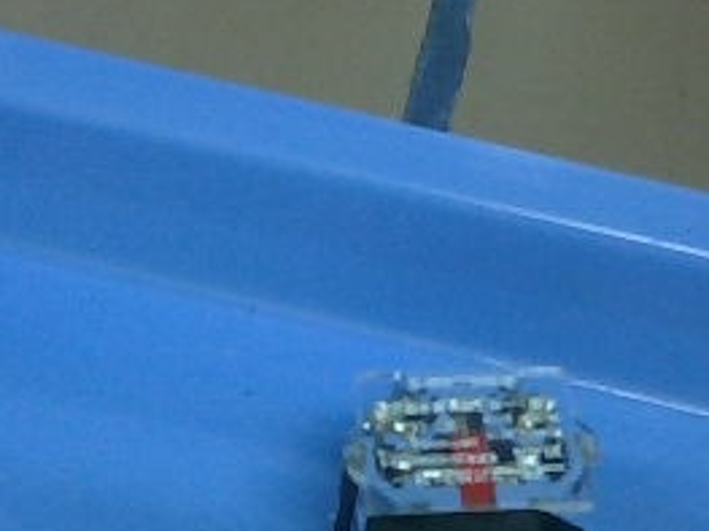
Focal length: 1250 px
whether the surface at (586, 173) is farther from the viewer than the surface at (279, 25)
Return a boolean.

False

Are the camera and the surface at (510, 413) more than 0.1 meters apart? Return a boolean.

True

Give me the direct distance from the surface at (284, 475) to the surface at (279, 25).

0.102 meters.

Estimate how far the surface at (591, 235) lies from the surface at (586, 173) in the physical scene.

0.011 meters.

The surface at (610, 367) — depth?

0.212 meters.

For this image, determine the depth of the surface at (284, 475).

0.203 meters.

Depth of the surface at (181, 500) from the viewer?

0.199 meters.

